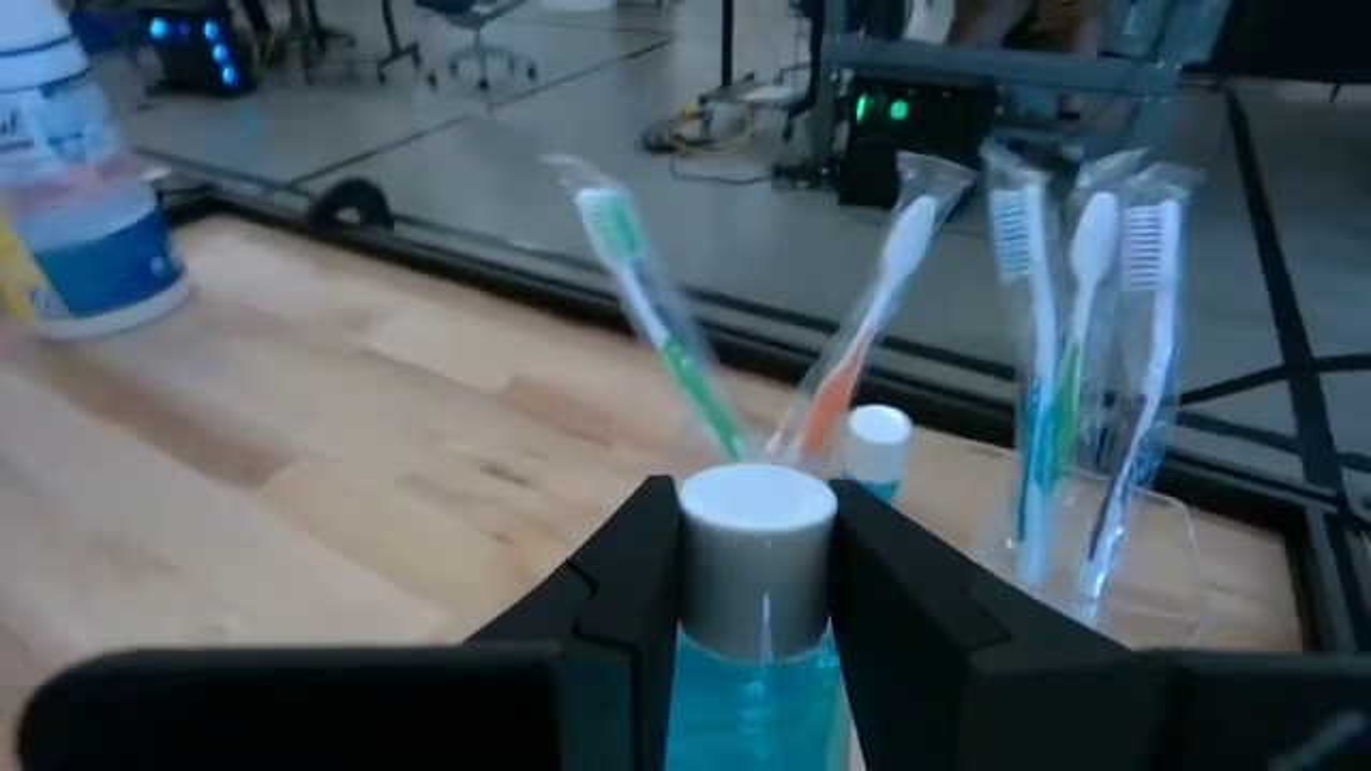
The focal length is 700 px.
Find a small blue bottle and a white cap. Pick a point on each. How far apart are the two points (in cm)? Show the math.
Small blue bottle: at (759, 705), depth ~ 9.8 cm
White cap: at (759, 510), depth ~ 9.2 cm
Offset in the image plane ~ 2.9 cm
Depth offset = 9.8 - 9.2 = 0.6 cm
Straight-line distance = sqrt(offset in the image plane**2 + depth offset**2) = sqrt(2.9**2 + 0.6**2) = 3.0 cm
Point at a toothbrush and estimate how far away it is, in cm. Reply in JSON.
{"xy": [611, 223], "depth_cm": 26.0}
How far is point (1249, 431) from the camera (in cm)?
169.8
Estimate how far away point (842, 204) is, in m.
2.848
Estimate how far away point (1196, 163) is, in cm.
314.7
